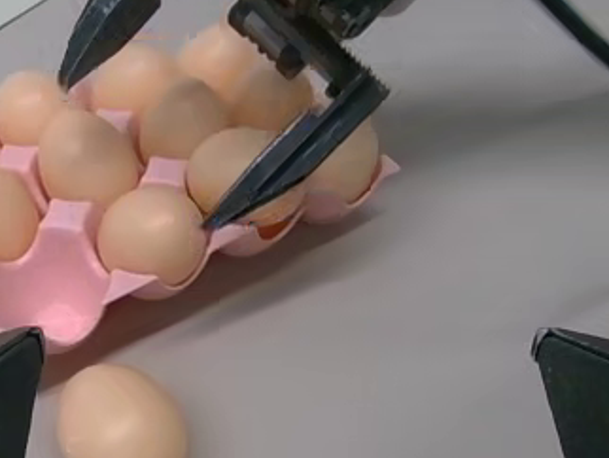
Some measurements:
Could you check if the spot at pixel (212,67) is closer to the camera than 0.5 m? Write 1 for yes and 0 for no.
1
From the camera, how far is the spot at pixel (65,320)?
26.5 cm.
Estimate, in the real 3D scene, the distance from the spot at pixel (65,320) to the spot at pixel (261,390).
7.7 cm.
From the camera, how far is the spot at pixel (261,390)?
26.4 cm.
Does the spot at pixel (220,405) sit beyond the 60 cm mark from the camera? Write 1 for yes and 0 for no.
0
